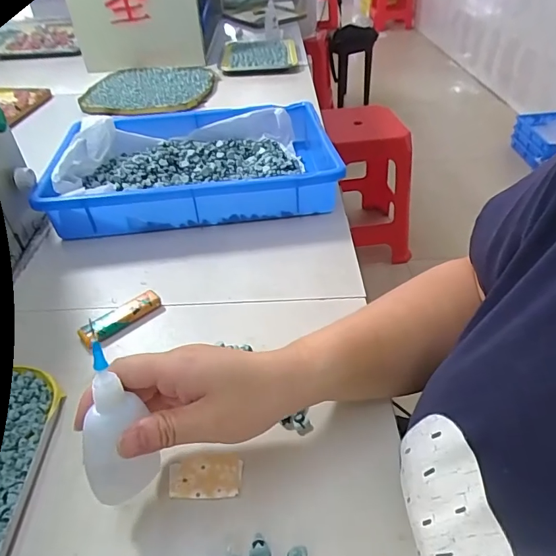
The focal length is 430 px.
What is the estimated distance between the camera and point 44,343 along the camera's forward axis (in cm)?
42.2

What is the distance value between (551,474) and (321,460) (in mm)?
165

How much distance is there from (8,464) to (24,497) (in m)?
0.030

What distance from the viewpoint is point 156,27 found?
1.064 m

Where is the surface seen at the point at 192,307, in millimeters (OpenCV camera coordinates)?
(-86, 29, 437)

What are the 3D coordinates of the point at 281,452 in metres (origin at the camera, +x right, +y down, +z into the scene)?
(0.003, 0.127, 0.317)

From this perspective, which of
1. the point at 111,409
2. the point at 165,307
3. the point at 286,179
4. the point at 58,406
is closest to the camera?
the point at 111,409

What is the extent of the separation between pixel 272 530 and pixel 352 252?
29.9 cm

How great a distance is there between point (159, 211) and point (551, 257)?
0.416 m

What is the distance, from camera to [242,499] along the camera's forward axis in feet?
0.954

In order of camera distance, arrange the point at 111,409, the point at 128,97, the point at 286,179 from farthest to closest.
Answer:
the point at 128,97 > the point at 286,179 > the point at 111,409

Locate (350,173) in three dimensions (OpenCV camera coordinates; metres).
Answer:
(0.310, -0.444, 1.851)

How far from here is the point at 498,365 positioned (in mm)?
211

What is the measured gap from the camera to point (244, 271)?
0.466m

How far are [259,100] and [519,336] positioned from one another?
973mm

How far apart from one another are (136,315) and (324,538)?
0.843 feet

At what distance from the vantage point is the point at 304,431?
0.327m

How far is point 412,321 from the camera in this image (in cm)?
32.2

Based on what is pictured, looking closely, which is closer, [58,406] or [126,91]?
[58,406]

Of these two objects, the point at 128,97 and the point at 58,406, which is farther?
the point at 128,97

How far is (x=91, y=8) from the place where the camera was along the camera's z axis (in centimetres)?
101.4

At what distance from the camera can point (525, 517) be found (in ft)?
0.579

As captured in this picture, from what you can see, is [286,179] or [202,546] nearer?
[202,546]
